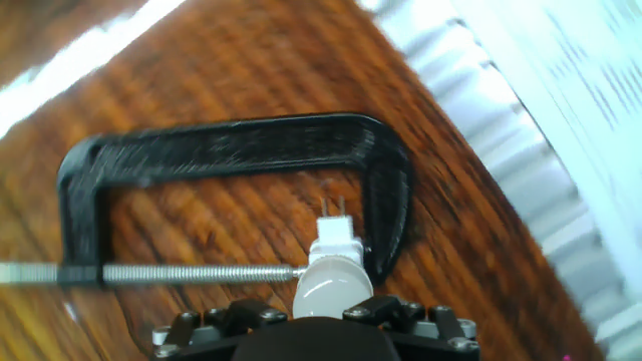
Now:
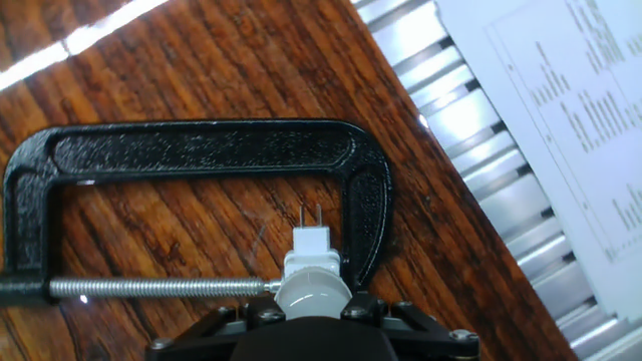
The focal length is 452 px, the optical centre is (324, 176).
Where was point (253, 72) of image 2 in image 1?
[268, 72]
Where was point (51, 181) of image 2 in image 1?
[97, 184]
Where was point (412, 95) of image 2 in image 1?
[427, 81]
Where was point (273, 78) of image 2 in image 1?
[288, 76]
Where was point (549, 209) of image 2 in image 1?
[575, 192]
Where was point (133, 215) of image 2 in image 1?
[173, 210]
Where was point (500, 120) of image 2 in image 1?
[518, 101]
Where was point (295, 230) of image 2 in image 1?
[319, 220]
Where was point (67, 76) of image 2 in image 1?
[102, 88]
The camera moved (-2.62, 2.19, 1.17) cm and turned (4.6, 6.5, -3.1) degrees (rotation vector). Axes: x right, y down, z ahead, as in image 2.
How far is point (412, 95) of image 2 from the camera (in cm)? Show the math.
Same point in image 1: (427, 81)
Lens distortion: small
Without the rotation = (427, 81) rotated by (-4.6, -6.5, 3.1) degrees = (377, 124)
Parallax in x = 377 - 412 = -35 px
Pixels from centre = 377 - 324 = 53 px
Depth = (focal length * move right - pixels from centre * move ahead) / parallax = (452 * (-2.62) - 53 * 1.17) / (-35) = (-1184.24 - 62.01) / (-35) = -1246.25 / (-35) = 35.6 cm
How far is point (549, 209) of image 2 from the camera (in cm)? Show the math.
Same point in image 1: (575, 192)
Lens distortion: small
Without the rotation = (575, 192) rotated by (-4.6, -6.5, 3.1) degrees = (511, 238)
Parallax in x = 511 - 549 = -38 px
Pixels from centre = 511 - 324 = 187 px
Depth = (focal length * move right - pixels from centre * move ahead) / parallax = (452 * (-2.62) - 187 * 1.17) / (-38) = (-1184.24 - 218.79) / (-38) = -1403.03 / (-38) = 36.9 cm
